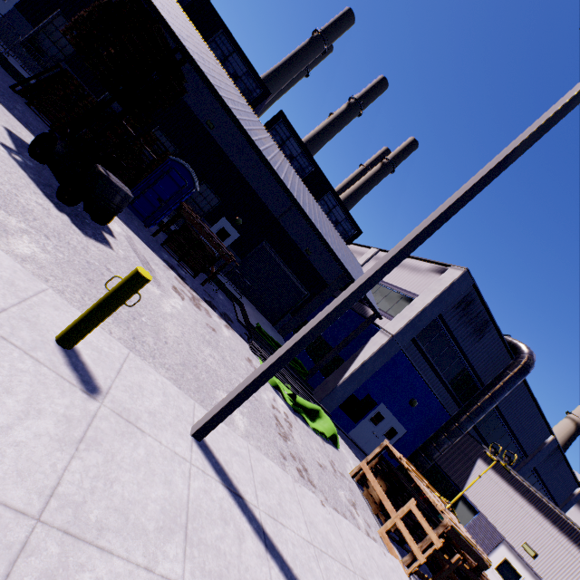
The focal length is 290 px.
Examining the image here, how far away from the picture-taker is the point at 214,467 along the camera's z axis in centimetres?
389

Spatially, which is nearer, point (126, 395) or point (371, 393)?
point (126, 395)

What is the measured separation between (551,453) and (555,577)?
1328cm

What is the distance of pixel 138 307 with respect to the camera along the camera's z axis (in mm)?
5879

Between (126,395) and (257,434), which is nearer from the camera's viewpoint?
(126,395)

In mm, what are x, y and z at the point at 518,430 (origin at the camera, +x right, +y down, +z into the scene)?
(15239, 9324, 19312)

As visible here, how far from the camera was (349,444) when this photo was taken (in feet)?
46.7

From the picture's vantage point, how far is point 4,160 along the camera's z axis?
5.73 metres

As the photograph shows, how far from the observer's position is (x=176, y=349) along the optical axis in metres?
5.93

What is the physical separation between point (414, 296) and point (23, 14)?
2317 centimetres

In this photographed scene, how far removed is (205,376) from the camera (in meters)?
6.13

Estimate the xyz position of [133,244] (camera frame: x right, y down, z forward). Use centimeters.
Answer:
(-474, -139, 880)

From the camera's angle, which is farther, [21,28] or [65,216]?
[21,28]

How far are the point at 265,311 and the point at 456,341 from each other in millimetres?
11848

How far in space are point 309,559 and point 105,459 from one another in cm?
339

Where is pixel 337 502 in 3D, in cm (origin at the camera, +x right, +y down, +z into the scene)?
(118, 526, 718)

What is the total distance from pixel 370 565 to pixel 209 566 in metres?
4.72

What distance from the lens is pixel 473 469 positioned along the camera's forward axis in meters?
15.2

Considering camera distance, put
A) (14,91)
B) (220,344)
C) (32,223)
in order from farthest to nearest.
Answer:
1. (14,91)
2. (220,344)
3. (32,223)

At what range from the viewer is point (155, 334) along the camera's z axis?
5633 millimetres

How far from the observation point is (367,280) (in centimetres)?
408

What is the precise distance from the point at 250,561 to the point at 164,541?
1227mm

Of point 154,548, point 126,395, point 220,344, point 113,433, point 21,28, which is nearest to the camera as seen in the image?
point 154,548
